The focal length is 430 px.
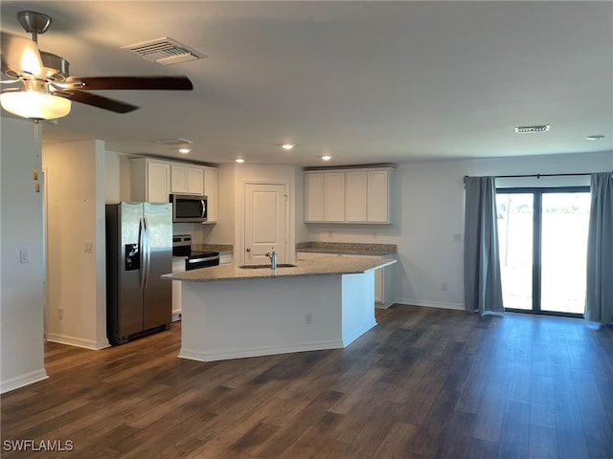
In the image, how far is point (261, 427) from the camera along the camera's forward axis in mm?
3004

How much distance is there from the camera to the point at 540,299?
6.29m

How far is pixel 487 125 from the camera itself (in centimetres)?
398

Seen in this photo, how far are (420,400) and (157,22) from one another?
10.3ft

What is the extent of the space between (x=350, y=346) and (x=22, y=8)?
4103mm

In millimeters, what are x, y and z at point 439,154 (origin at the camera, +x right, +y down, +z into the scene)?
(1792, -1016, 5859)

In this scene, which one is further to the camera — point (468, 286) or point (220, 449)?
point (468, 286)

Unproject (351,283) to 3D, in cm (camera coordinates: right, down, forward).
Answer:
(53, 63, 504)

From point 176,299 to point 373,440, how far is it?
3.85 meters

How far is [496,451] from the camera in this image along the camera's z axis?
2.69 meters

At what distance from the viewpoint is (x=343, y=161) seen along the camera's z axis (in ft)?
21.7

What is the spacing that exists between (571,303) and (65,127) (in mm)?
6673

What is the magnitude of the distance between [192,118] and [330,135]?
145cm

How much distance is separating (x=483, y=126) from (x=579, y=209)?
9.88ft

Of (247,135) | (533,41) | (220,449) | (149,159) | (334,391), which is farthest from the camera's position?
(149,159)

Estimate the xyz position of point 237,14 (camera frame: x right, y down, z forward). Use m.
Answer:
(-0.29, -0.89, 1.79)

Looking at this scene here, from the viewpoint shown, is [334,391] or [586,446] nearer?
[586,446]

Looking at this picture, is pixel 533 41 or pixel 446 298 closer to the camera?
pixel 533 41

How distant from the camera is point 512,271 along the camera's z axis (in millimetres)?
6430

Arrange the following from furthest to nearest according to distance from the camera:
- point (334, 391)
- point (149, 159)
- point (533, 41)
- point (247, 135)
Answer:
point (149, 159), point (247, 135), point (334, 391), point (533, 41)

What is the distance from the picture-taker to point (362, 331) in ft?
17.5

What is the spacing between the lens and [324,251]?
7.17 meters

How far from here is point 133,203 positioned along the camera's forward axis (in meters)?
5.05
